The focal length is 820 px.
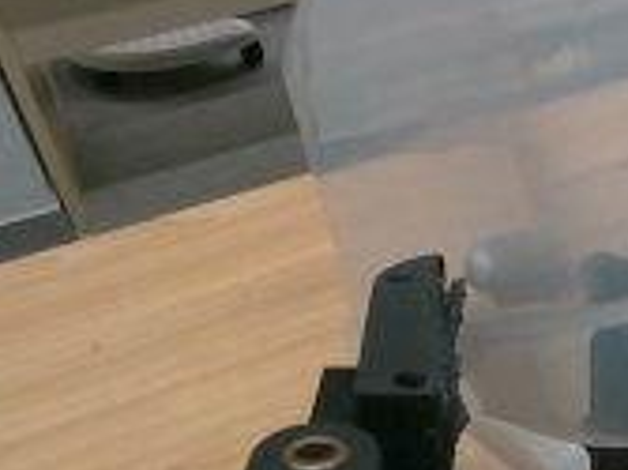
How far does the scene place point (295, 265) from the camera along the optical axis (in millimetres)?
435

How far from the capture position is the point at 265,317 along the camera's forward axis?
40.5 centimetres

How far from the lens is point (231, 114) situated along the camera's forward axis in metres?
1.808

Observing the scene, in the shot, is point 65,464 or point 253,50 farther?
point 253,50

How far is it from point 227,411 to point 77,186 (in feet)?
4.099

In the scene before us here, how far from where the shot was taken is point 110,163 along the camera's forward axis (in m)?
1.718

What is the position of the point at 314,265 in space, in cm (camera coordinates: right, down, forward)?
(0.1, 1.6, 43.3)

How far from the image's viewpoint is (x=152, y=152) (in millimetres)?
1730

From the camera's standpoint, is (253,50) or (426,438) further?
(253,50)

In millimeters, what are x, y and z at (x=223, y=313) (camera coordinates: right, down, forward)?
(-43, 39, 413)

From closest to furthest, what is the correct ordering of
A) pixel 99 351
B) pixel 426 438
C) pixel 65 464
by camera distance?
pixel 426 438
pixel 65 464
pixel 99 351

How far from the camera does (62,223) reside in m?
1.503

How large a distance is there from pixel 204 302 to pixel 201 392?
6.1 centimetres

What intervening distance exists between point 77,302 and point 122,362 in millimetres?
56

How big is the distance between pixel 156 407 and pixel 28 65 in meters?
1.125

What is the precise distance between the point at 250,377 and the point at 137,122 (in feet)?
5.041

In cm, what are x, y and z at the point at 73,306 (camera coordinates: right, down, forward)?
(-12.0, 3.7, 43.4)

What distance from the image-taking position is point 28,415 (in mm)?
379

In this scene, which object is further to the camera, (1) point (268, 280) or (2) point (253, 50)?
(2) point (253, 50)

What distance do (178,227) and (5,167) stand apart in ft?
3.422

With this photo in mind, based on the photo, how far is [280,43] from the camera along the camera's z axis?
2034mm

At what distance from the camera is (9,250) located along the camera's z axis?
57.99 inches

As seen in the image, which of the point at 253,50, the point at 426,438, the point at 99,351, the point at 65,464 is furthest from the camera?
the point at 253,50
